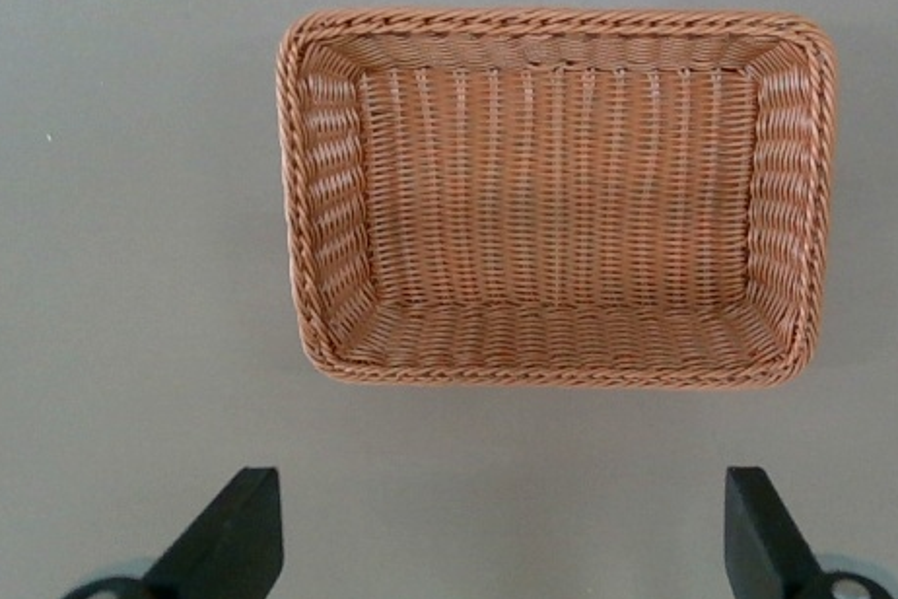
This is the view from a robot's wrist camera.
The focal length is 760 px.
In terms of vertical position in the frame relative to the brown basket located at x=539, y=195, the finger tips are further down.
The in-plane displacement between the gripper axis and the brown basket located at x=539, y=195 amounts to 0.1 centimeters to the right and 3.2 centimeters up.
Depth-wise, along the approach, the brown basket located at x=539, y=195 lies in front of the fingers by 37.4 centimeters.
